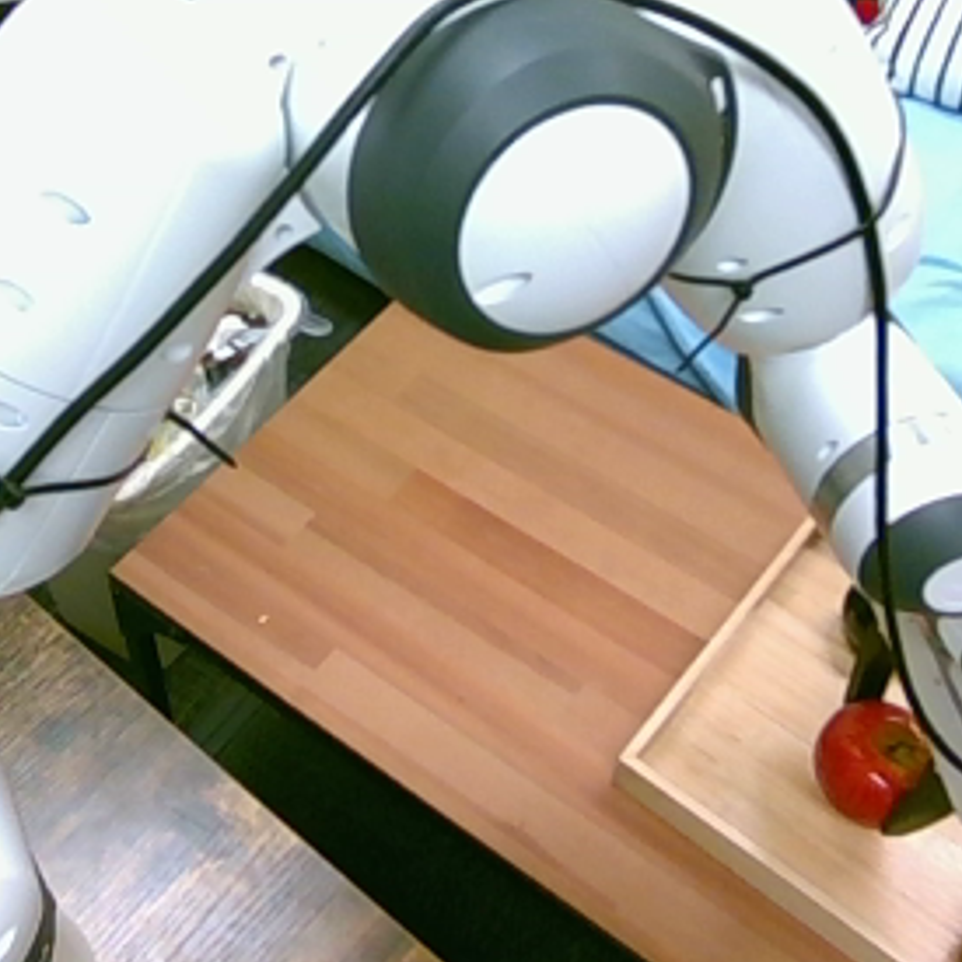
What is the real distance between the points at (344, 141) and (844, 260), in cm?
20.7
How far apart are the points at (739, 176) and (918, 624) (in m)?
0.478
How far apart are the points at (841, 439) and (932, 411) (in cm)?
4.4
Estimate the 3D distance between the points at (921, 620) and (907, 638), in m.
0.020
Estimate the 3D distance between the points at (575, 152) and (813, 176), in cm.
14.3
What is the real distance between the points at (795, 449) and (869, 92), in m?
0.288
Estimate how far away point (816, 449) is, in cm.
69.8
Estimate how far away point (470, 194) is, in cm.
36.2
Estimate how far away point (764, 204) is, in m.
0.468
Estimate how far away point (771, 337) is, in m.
0.523
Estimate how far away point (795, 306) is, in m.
0.505
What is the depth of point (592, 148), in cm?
36.2
